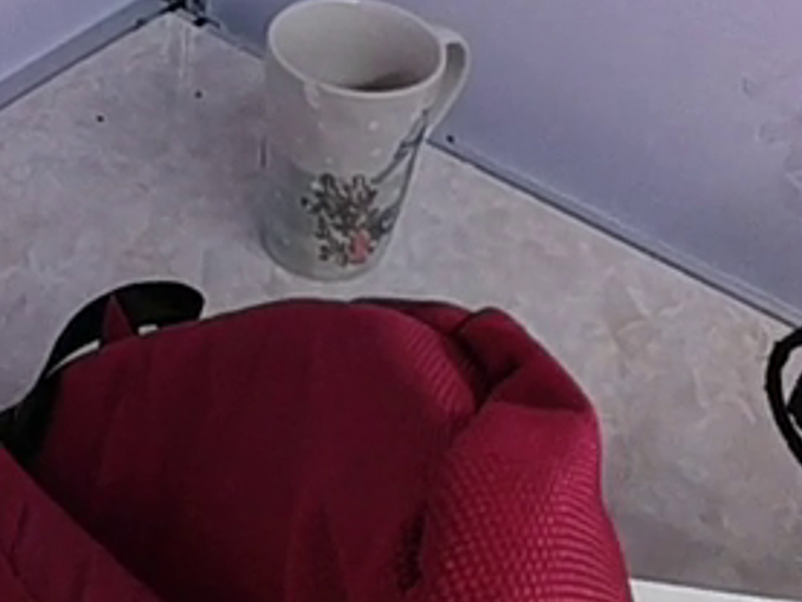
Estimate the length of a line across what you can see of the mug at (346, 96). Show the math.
Physical size ≈ 15.6 cm
Endpoints: (271, 254), (390, 6)
Size in pixels = √((390 − 271)² + (254 − 6)²) = 275 px
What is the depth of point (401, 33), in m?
0.555
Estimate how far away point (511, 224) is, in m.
0.658
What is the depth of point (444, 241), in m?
0.632
